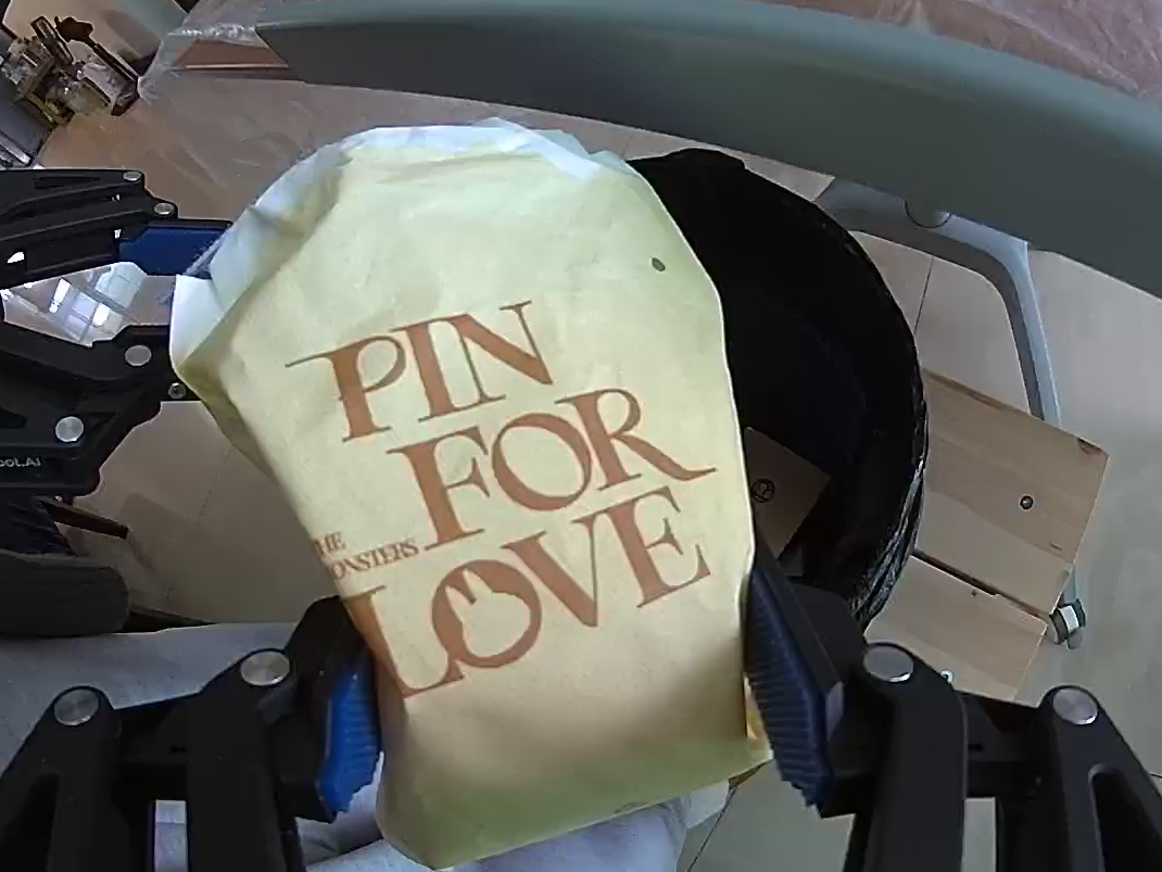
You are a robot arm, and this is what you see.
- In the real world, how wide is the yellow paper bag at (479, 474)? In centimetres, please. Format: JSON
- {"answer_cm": 6.7}
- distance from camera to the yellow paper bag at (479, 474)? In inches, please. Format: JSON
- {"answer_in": 3.6}
